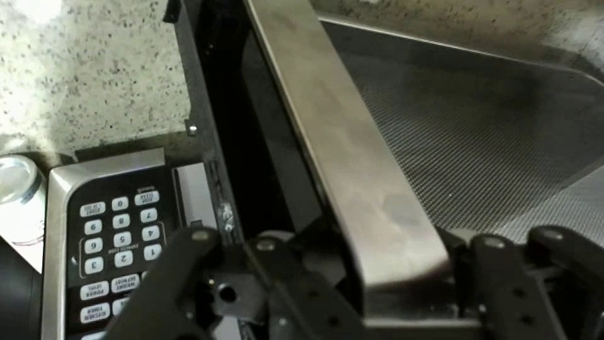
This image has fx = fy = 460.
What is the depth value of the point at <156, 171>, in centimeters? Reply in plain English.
The point at <156, 171> has a depth from the camera of 34.6 cm.
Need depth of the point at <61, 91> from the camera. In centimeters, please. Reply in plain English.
From the lens, the point at <61, 91> is about 32.1 cm away.
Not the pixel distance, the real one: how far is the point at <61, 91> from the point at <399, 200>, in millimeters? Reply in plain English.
The point at <61, 91> and the point at <399, 200> are 283 mm apart.
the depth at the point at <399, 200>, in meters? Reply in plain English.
The range from the camera to the point at <399, 200> is 0.130 m.
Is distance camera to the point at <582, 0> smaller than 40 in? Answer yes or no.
Yes
